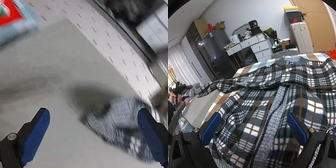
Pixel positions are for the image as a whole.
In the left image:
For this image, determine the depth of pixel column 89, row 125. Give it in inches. About 11.3 in.
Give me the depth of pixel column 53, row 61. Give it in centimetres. It's about 31.2 cm away.
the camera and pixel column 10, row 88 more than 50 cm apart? nope
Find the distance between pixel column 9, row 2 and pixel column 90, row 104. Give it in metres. They're about 0.405 m apart.
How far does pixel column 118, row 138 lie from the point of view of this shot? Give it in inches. I'd say 11.4 in.
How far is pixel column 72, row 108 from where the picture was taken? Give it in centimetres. Its depth is about 29.1 cm.
